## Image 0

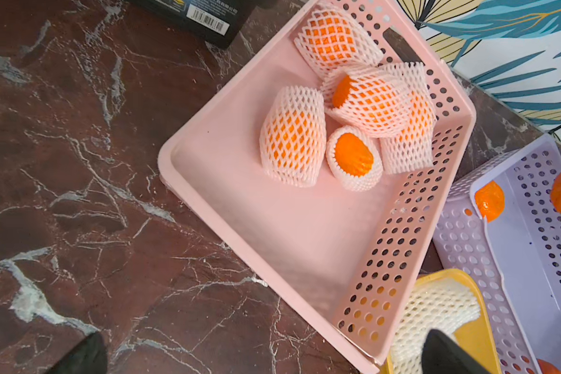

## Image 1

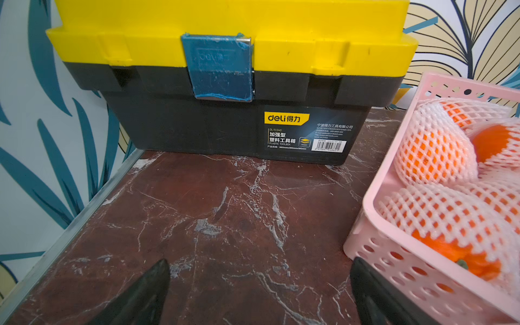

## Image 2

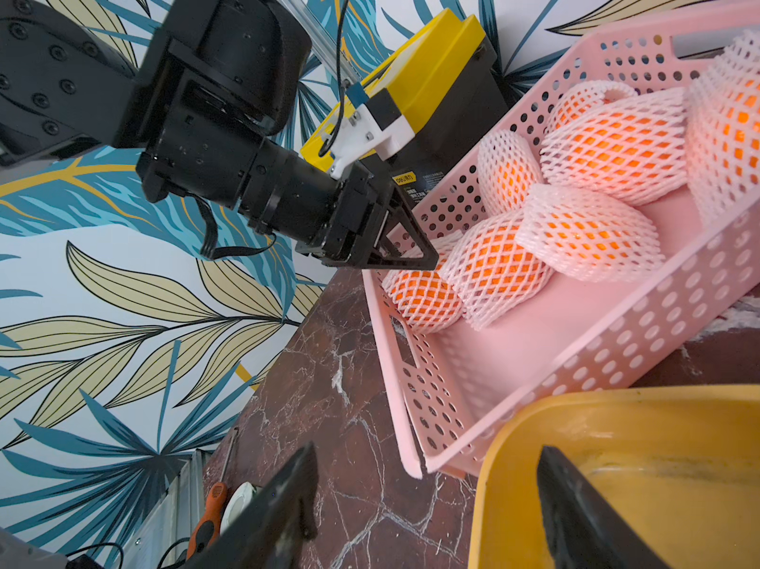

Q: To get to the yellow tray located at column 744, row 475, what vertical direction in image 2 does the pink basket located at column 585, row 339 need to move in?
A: Down.
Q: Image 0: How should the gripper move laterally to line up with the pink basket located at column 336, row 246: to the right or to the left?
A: Right.
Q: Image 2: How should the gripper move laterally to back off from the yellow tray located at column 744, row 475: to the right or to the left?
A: Left.
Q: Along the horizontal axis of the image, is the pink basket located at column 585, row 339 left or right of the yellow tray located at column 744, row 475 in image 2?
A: Left.
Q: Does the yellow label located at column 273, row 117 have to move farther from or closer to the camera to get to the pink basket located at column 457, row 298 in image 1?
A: Closer.
